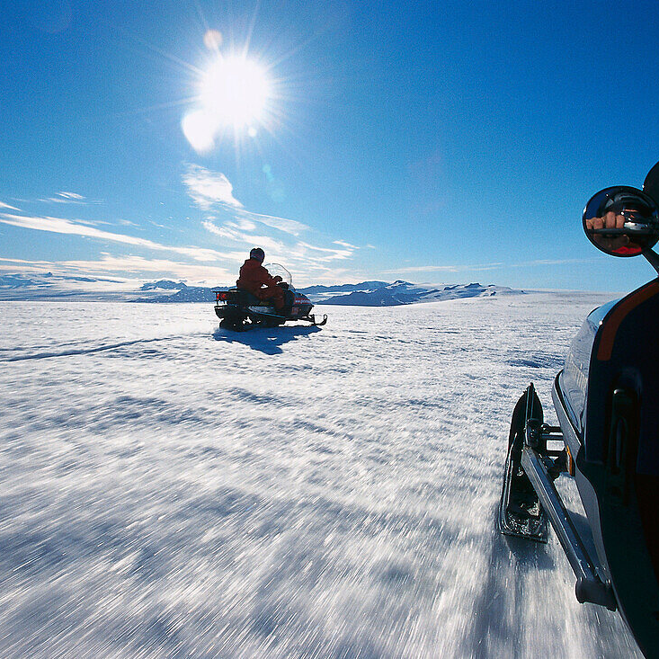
Input: The mirror housing is how far from the camera in centimeters?
Output: 70.5
Input: how far away is the snowmobile ski at [517, 481] from the camera in this shot
Answer in centimeters.
Output: 106.1
Input: The mirror housing at [622, 220] from the snowmobile ski at [517, 481], distance in centimeters?
Output: 65.0
